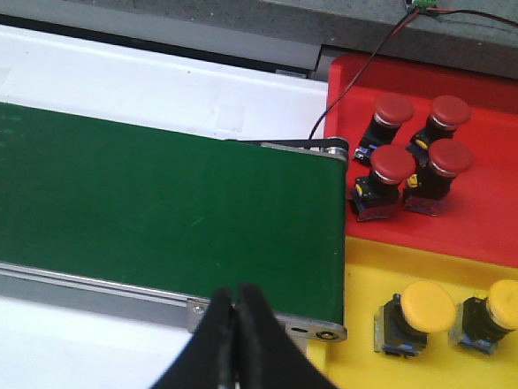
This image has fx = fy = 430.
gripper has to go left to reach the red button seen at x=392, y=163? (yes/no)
no

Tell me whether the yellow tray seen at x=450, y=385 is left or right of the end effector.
Confirmed: right.

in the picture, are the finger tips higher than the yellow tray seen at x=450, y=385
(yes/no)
Yes.

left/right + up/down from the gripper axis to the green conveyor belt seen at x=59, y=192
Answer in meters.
The gripper should go 0.14 meters to the left and 0.04 meters down.

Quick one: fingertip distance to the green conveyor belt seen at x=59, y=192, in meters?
approx 0.27 meters

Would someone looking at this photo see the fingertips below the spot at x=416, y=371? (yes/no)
No.

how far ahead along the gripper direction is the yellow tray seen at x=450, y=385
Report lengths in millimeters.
Approx. 177 millimeters.

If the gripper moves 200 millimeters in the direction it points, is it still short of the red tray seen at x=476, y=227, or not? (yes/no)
yes

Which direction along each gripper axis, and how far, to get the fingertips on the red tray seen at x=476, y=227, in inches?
The TCP reaches the red tray seen at x=476, y=227 after a tool-frame translation of 9 inches to the right, 4 inches down and 12 inches forward.

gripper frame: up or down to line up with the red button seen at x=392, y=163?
In the gripper frame, the vertical direction toward the red button seen at x=392, y=163 is down.

